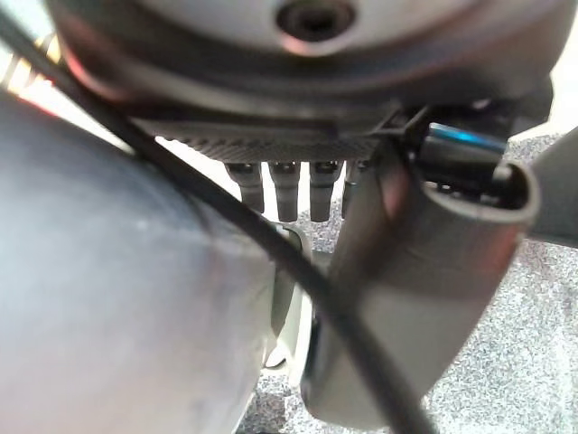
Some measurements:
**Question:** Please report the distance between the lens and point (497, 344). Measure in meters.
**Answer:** ~0.415m.

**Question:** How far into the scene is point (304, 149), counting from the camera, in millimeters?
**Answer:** ~76mm.

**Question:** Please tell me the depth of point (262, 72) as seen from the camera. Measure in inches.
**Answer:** ~1.9in.

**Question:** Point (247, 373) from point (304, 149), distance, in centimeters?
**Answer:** ~7.6cm.

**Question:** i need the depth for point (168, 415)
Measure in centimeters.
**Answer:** ~6.6cm.

